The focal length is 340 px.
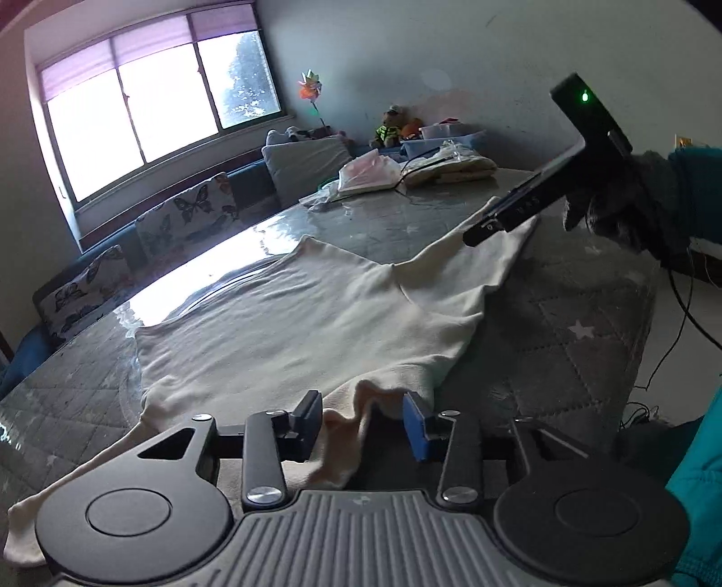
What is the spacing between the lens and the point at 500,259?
12.47 inches

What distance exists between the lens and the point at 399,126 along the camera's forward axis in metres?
1.947

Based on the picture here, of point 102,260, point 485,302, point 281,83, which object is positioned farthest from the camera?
point 281,83

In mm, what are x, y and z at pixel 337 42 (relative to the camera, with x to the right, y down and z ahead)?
(-206, -1994, 1825)

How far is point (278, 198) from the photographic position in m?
1.996

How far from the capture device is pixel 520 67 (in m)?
1.194

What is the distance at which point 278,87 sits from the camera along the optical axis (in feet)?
8.306

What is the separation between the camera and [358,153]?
211.9 cm

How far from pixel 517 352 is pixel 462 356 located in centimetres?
4.1

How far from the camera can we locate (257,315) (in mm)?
352

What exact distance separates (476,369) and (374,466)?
0.096 m

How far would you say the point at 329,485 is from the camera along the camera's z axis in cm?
16.0

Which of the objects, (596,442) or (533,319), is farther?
(533,319)

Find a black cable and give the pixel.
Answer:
(686, 310)

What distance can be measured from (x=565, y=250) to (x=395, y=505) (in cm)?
34.8

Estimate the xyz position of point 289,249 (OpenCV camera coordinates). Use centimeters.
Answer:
(-11.7, -10.5, 49.6)

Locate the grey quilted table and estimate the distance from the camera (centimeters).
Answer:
(564, 317), 23.6 centimeters

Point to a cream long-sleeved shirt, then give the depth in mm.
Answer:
(316,317), 319 mm

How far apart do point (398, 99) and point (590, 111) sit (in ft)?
6.857

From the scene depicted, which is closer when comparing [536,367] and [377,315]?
[536,367]
